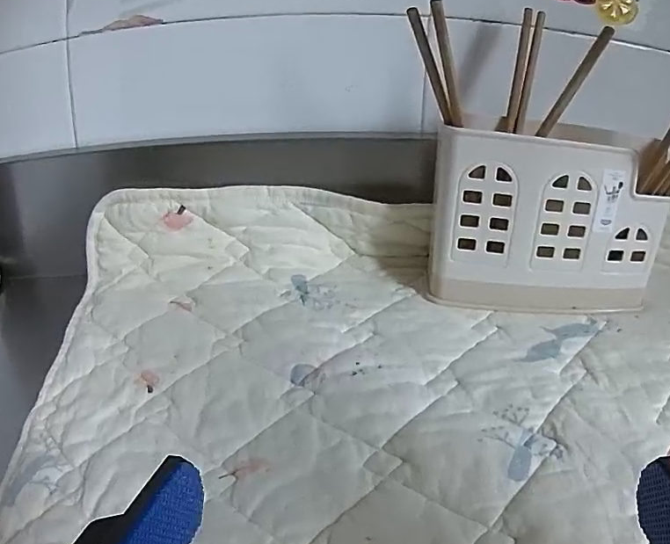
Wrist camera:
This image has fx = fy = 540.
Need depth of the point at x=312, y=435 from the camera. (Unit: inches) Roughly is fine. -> It's about 12 in away.
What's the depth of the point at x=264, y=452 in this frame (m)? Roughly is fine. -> It's about 0.29 m away.
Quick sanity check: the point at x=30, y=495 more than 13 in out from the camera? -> No.
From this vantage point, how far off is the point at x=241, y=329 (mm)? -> Somewhere near 394 mm.
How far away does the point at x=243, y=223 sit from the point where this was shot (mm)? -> About 472 mm.
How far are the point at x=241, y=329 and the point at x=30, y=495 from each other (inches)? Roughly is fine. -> The distance is about 8 in.
